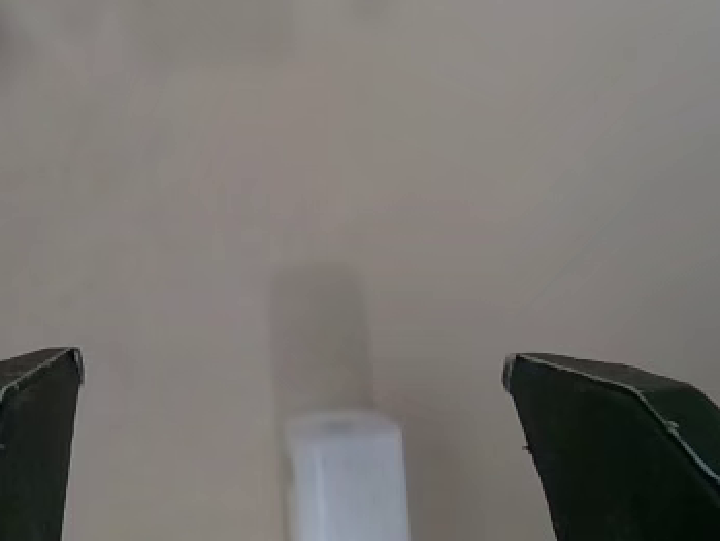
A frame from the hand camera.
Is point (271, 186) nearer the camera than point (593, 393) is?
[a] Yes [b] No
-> b
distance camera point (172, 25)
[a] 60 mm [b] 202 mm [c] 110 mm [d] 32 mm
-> b
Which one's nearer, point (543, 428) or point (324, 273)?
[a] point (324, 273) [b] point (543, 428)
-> b
